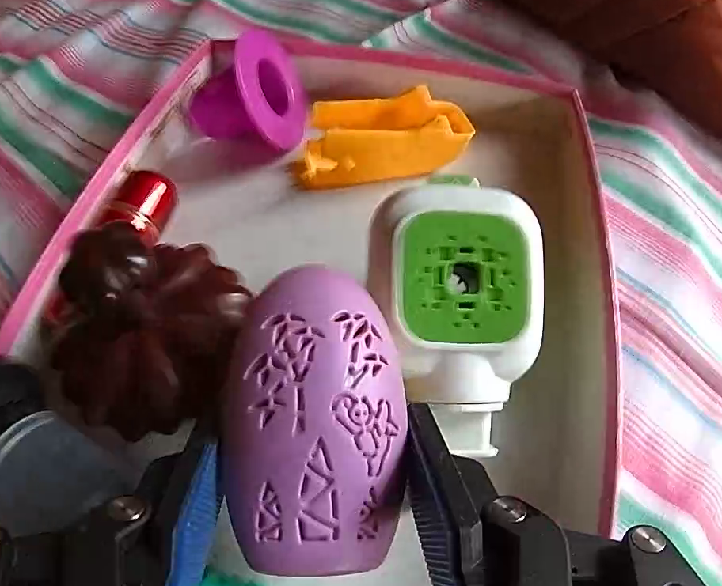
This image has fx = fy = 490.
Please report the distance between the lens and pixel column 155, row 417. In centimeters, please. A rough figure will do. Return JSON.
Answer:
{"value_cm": 11}
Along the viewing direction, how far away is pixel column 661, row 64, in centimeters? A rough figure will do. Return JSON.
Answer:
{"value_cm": 24}
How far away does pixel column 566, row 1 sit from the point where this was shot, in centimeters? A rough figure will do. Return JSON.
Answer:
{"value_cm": 26}
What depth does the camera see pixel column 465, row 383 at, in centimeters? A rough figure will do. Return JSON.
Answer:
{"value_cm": 12}
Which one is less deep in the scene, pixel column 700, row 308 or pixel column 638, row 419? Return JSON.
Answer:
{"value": "pixel column 638, row 419"}
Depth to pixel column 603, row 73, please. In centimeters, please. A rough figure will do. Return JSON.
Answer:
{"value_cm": 27}
